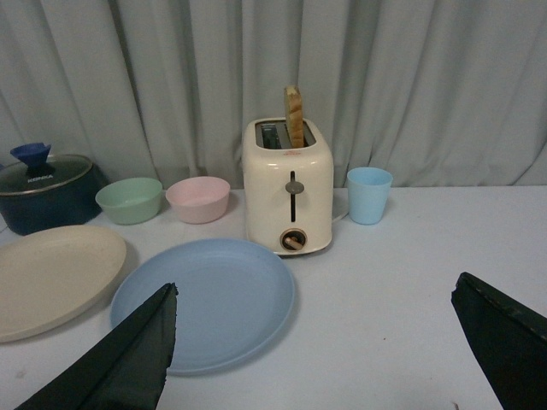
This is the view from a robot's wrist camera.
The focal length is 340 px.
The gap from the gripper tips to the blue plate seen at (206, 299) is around 37.7 cm.
